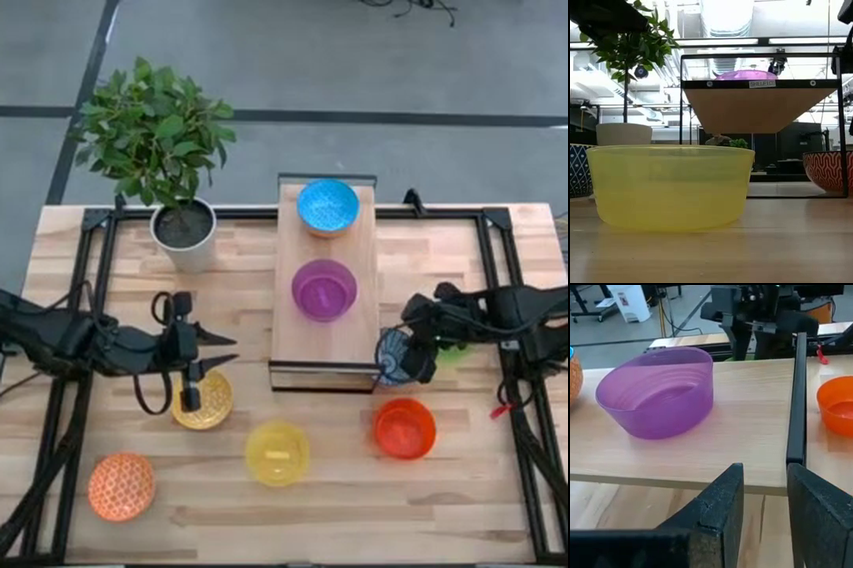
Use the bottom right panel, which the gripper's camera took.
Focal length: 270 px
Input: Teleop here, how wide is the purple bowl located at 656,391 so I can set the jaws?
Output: About 10.9 centimetres.
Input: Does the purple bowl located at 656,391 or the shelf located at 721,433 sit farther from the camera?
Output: The purple bowl, by depth.
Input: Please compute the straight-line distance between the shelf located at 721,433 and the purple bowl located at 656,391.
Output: Best guess: 11.5 centimetres.
